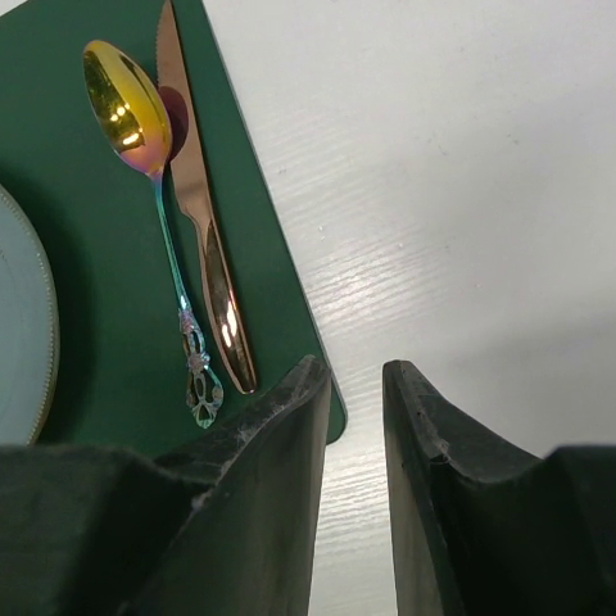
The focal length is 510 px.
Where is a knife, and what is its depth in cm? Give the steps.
Pixel: (190, 179)
Edge pixels: (157, 29), (239, 389)
Span in the image = √((239 - 157)² + (389 - 29)²) = 369 px
Real span ≈ 20.2 cm
Depth = focal length × real span / span in the image = 510 × 20.2 / 369 = 27.9 cm
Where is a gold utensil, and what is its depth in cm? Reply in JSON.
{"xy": [127, 105], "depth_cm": 24.8}
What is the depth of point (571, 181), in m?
0.237
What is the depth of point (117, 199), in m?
0.280
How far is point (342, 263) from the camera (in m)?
0.257
